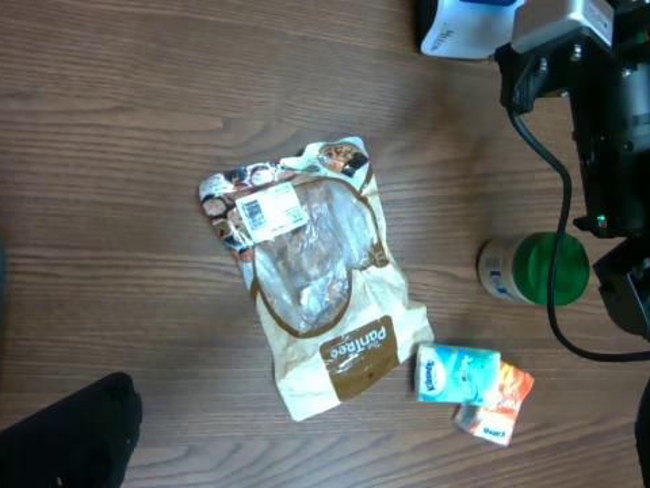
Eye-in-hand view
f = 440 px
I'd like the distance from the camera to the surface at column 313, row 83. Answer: 41.7 cm
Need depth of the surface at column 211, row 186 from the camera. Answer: 37.5 cm
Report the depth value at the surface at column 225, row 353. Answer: 39.3 cm
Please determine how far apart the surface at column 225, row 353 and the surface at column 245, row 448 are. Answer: 8.6 cm
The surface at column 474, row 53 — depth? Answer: 43.6 cm
